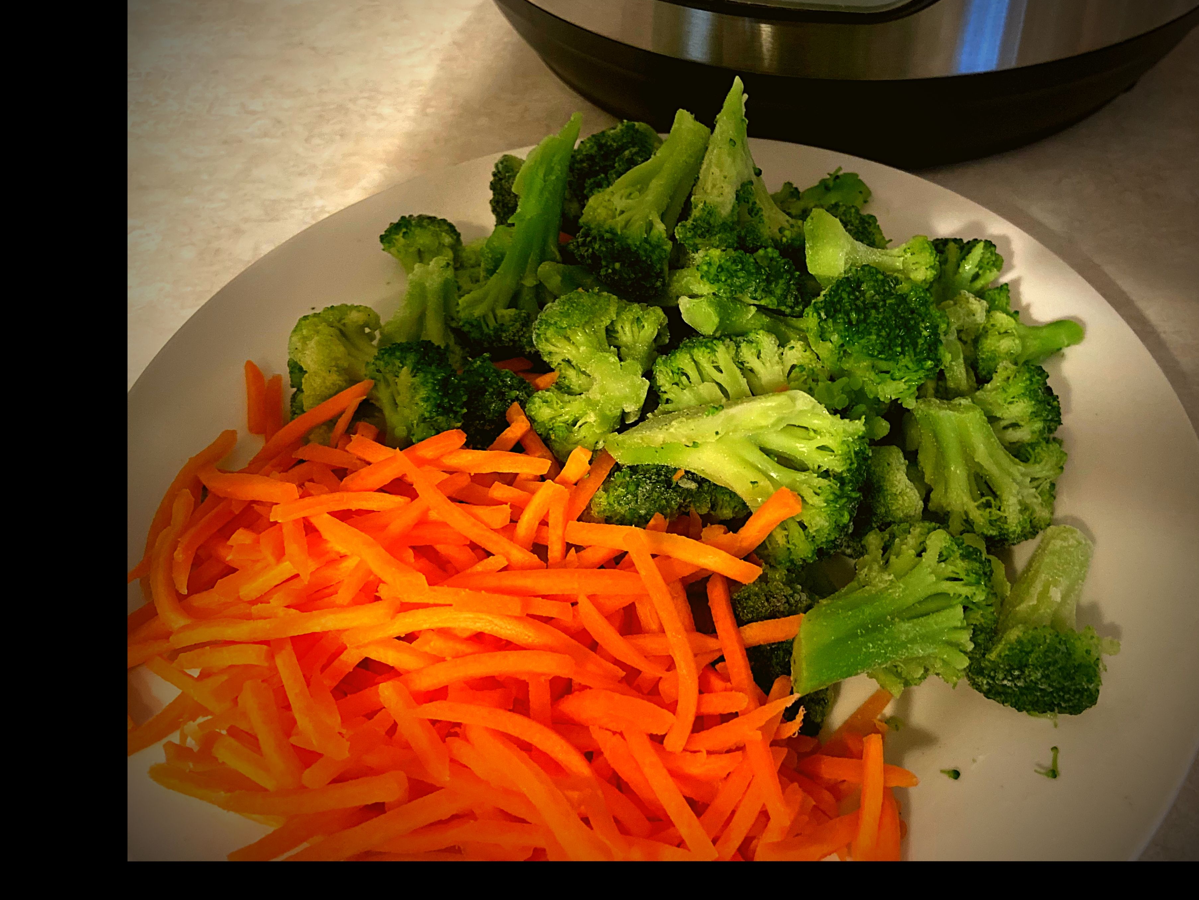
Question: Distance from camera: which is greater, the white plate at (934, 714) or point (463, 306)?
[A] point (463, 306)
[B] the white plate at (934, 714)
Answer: [A] point (463, 306)

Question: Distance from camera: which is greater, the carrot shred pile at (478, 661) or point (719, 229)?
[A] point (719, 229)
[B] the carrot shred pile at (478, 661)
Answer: [A] point (719, 229)

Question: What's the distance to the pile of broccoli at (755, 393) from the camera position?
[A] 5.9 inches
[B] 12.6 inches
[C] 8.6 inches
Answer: [B] 12.6 inches

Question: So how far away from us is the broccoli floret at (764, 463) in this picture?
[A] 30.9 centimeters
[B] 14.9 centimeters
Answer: [A] 30.9 centimeters

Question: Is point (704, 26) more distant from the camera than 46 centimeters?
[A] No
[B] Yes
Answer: [A] No

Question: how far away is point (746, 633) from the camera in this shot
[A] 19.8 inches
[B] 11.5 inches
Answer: [B] 11.5 inches

